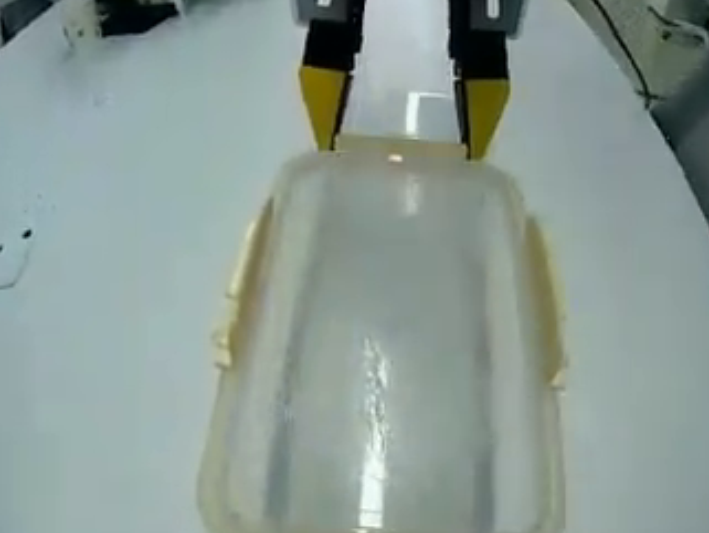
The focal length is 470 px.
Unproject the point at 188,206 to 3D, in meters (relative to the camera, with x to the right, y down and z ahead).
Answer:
(-0.124, -0.049, 0.339)

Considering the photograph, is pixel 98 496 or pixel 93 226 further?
pixel 93 226

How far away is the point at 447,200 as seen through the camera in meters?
0.203

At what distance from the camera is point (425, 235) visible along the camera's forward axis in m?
0.194

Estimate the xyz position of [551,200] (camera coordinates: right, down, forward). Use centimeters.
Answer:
(14.4, -5.4, 32.5)

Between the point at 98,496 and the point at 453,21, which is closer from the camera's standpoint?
the point at 453,21

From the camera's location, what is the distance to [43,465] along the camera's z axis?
0.223m

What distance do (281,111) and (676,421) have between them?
0.390 meters

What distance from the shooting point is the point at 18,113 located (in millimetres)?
516

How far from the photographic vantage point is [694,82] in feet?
1.174

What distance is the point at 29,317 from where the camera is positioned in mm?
292

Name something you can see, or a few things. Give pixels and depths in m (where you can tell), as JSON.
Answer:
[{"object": "clear plastic container", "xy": [385, 361]}, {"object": "yellow side latches", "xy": [239, 275]}, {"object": "round white table", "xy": [12, 463], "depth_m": 0.224}]

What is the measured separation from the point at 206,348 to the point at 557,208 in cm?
25.8

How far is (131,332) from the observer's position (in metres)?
0.275

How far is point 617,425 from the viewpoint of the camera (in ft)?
0.722

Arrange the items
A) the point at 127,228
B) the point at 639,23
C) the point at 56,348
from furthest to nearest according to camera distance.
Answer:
the point at 639,23 > the point at 127,228 > the point at 56,348

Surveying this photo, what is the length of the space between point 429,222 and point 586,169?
22.7 cm

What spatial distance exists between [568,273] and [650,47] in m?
3.088
